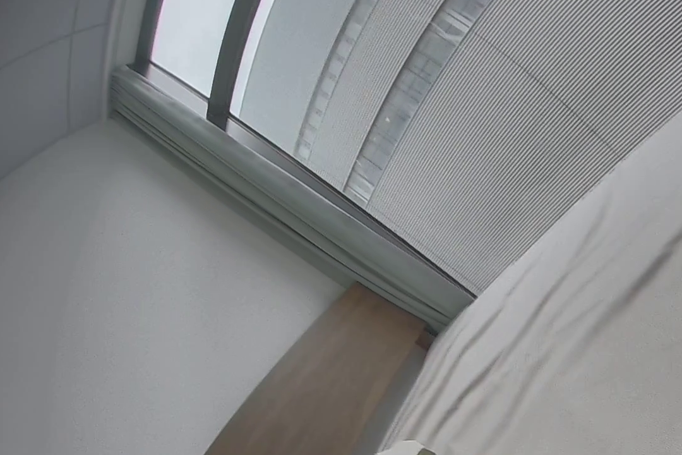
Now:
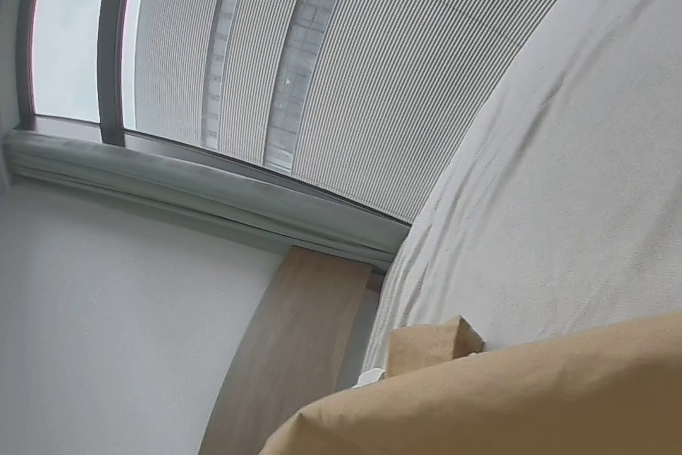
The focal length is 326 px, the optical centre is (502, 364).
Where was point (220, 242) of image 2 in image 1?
[287, 255]
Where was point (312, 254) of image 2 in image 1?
[371, 296]
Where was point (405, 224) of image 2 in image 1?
[469, 294]
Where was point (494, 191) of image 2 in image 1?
[595, 319]
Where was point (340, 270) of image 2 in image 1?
[395, 319]
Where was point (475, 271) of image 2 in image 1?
[562, 400]
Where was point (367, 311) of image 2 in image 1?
[410, 368]
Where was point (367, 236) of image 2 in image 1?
[429, 294]
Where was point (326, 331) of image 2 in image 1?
[365, 375]
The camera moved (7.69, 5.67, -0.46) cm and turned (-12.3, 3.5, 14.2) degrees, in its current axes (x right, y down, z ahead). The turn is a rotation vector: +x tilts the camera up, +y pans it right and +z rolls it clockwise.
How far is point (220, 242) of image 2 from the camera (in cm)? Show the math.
In image 1: (287, 255)
Lens distortion: too large to triangulate
Depth by eye ≈ 113.0 cm
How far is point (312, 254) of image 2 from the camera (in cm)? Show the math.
In image 1: (371, 296)
Lens distortion: too large to triangulate
Depth by eye ≈ 128.7 cm
